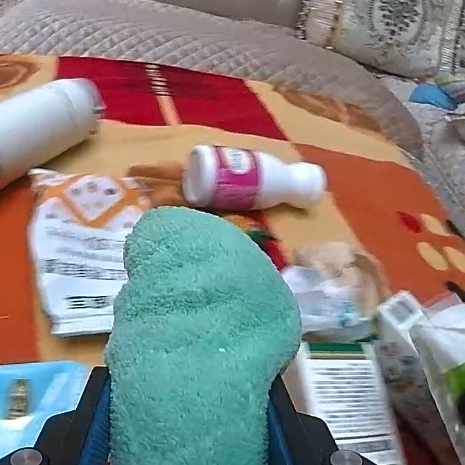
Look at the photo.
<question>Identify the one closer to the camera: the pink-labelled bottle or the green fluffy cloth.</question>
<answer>That's the green fluffy cloth.</answer>
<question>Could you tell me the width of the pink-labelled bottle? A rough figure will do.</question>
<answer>5 centimetres or so.</answer>
